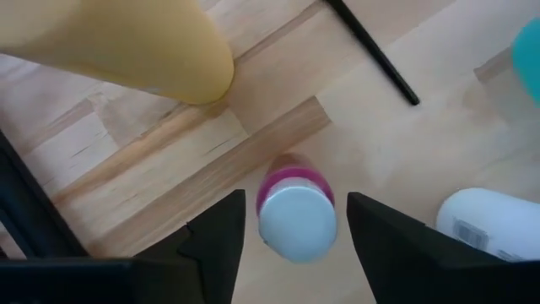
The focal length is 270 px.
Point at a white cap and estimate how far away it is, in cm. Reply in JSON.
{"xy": [297, 215], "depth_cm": 9.4}
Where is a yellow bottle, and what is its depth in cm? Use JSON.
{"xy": [145, 45], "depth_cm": 8.3}
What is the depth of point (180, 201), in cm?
20.0
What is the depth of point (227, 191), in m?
0.20
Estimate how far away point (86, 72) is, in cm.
8.0
